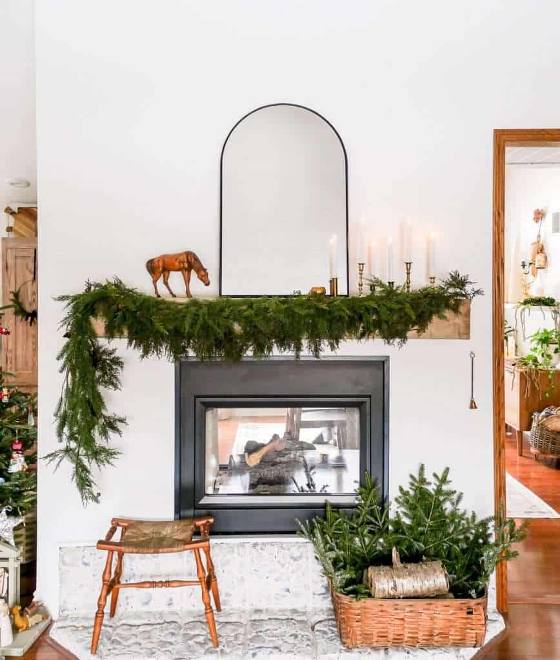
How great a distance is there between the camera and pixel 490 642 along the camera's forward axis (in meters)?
2.30

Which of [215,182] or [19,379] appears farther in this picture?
[19,379]

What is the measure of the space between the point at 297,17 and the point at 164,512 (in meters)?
2.30

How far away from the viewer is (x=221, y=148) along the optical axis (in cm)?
253

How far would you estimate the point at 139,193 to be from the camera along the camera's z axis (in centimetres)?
253

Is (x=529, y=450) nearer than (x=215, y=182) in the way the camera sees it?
No

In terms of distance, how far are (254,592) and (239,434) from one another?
0.70 metres

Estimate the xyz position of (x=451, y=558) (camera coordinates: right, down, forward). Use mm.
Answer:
(723, 962, 2371)

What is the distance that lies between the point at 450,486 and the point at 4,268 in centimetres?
390

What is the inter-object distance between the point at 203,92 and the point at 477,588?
240 centimetres

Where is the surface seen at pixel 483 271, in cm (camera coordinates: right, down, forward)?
(92, -27, 254)

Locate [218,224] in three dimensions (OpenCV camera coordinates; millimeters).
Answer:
(-278, -475, 2539)

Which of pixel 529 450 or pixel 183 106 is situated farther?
pixel 529 450

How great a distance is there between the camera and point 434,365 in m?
2.55

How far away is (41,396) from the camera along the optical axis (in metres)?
2.52

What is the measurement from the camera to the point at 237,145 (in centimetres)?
253

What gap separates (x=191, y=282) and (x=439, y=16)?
5.32 ft

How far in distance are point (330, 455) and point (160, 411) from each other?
32.2 inches

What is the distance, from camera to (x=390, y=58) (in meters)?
2.52

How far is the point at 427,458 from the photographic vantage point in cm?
255

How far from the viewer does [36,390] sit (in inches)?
191
